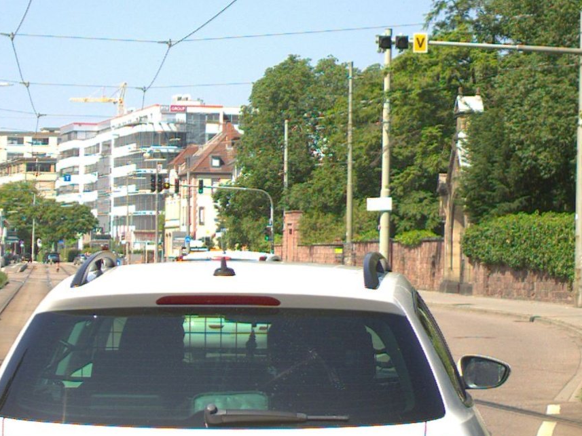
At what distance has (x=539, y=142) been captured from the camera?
74366 millimetres

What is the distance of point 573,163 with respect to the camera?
70.7 m

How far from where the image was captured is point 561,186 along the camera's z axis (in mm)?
75302

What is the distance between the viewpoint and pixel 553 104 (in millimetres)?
73984

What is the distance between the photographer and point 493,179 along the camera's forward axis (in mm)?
76257

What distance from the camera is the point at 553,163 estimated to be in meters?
74.1

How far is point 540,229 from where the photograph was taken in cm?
6953
